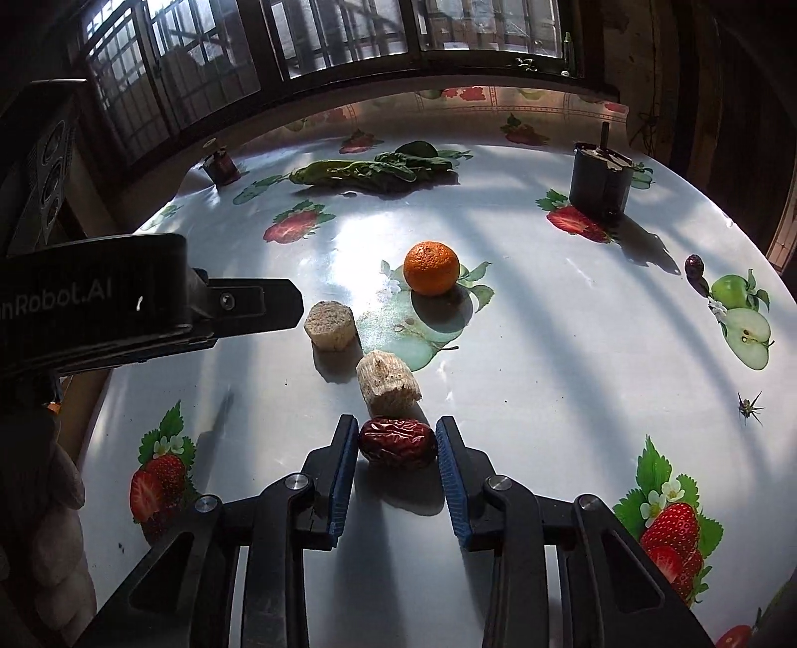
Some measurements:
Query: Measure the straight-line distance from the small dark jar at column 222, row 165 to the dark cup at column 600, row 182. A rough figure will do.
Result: 24 in
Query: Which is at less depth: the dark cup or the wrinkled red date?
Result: The wrinkled red date
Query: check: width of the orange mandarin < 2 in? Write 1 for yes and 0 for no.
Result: 1
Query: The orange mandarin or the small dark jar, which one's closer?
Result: The orange mandarin
